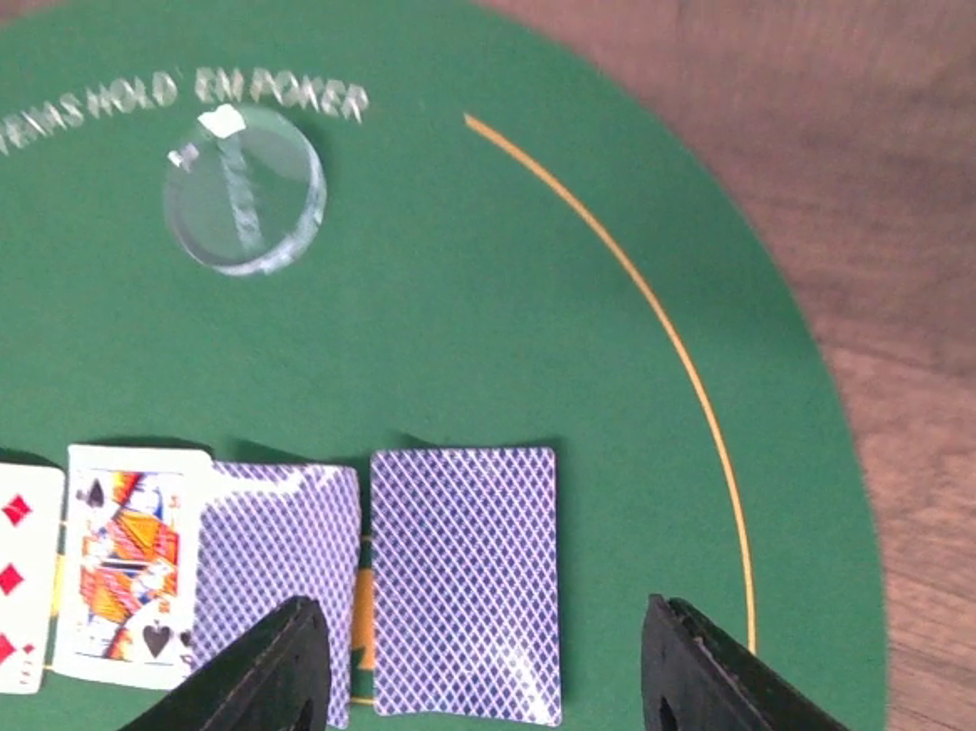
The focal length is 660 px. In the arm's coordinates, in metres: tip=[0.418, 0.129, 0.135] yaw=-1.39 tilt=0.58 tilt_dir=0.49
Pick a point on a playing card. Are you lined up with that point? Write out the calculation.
Playing card: at (0, 509)
Going straight down, the gripper lands at: (555, 551)
Gap right in the image ≈ -0.211 m
Gap up in the image ≈ 0.008 m
Image right, in the arm's axes = (cos(yaw), sin(yaw)) = (cos(-1.39), sin(-1.39)) = (0.180, -0.984)
Image up, in the arm's axes = (-sin(yaw), cos(yaw)) = (0.984, 0.180)
Move = gap right × image right + gap up × image up = -0.211 × (0.180, -0.984) + 0.008 × (0.984, 0.180) = (-0.030, 0.209) m
Target = tip + move = (0.418, 0.129) + (-0.030, 0.209) = (0.388, 0.338) m
Length of the move = √((-0.030)² + 0.209²) = 0.211 m
Lined up (within 0.02 m)? 0.211 ≥ 0.02, so no
